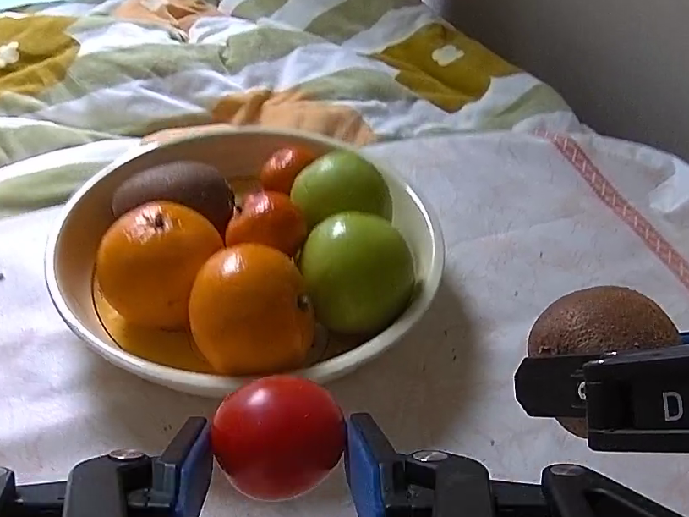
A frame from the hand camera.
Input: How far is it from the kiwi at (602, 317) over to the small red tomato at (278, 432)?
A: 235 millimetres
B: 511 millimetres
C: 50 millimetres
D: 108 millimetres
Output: D: 108 millimetres
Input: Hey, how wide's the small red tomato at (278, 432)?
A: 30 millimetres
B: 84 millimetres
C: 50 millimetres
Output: A: 30 millimetres
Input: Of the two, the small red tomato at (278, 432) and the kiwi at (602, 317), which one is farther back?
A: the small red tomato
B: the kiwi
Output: B: the kiwi
